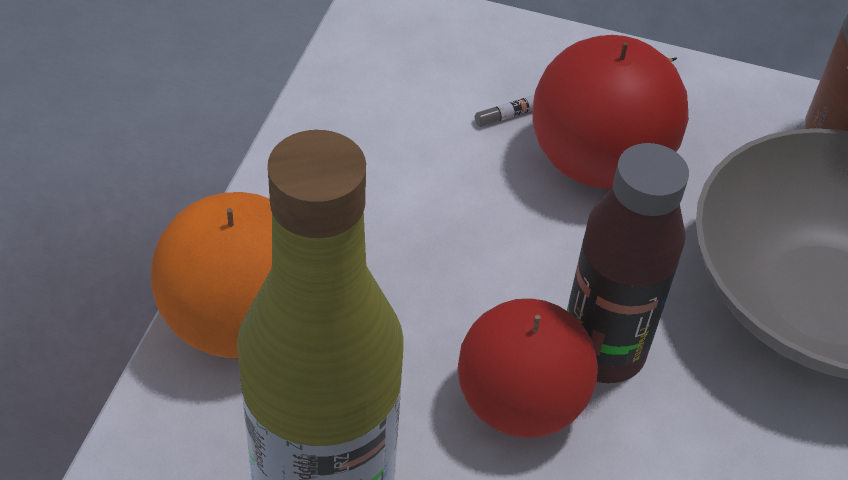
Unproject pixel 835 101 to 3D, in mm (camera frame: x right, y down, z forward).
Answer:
(222, -75, 677)

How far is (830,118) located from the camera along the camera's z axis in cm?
68.5

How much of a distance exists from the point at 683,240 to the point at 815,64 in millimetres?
541

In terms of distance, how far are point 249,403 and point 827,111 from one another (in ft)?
1.271

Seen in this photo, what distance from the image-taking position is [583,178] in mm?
668

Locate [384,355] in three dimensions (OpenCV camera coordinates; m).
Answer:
(-0.014, 0.040, 0.439)

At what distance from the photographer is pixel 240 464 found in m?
0.575

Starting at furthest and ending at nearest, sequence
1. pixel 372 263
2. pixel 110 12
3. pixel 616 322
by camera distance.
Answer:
pixel 110 12 → pixel 372 263 → pixel 616 322

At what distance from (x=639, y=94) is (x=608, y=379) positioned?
147 mm

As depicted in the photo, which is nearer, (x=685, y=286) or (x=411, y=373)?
(x=411, y=373)

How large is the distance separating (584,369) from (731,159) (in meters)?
0.161

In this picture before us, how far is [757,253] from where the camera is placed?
2.184ft

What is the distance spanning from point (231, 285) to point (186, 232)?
0.035 m

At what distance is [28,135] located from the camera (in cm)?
162.6

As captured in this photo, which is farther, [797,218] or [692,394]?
[797,218]

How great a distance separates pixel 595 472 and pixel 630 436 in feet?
0.089

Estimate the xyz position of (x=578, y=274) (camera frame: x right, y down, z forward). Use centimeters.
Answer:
(7.1, 1.6, 57.9)

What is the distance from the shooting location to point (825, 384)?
0.620 m

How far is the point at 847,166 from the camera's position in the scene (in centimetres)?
67.5

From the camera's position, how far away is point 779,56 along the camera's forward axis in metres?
1.036

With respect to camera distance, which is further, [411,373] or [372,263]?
[372,263]

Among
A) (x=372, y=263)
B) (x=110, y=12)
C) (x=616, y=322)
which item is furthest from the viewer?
(x=110, y=12)

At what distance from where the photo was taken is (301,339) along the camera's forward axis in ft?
1.378
